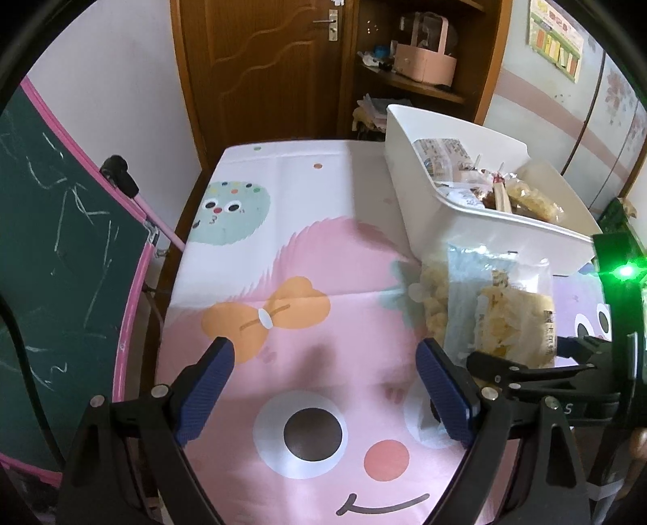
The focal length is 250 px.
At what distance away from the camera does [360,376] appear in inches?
6.94

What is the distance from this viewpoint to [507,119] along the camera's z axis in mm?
621

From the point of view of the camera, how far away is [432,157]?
274 mm

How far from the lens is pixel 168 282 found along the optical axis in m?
0.961

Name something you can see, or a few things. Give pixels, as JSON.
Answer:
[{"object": "green chalkboard", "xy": [61, 250]}]

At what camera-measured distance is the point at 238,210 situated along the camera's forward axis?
277 millimetres

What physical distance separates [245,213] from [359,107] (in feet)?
3.764

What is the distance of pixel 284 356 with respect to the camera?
0.184 m

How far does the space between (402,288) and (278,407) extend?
14.8cm

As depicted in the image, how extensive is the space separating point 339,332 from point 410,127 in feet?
1.063

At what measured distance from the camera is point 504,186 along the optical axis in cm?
27.1

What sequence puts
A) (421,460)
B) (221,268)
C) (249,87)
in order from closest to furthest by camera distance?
(421,460), (221,268), (249,87)

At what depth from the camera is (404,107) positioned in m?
0.293

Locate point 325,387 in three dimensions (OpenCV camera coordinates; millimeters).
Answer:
(3, 84, 171)

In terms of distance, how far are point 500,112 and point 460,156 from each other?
2.471 ft

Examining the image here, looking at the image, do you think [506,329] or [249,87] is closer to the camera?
[506,329]

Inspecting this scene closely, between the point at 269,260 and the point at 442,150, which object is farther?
the point at 442,150

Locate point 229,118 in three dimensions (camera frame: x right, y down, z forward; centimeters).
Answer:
(-52.5, -88.6, 114.0)
